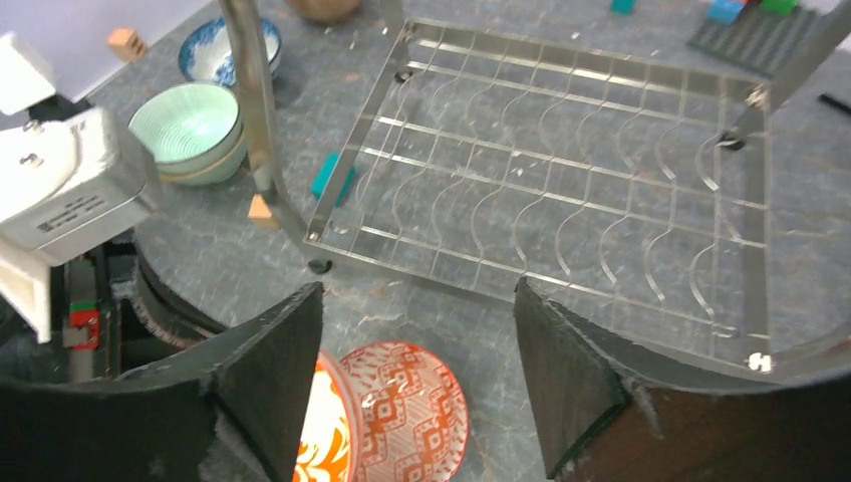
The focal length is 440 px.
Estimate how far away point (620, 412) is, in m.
0.07
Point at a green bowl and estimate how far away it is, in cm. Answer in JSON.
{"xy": [185, 125], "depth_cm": 47.3}
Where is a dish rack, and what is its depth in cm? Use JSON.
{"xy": [551, 173], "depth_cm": 46.6}
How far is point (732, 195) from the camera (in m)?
0.44
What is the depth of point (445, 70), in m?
0.54
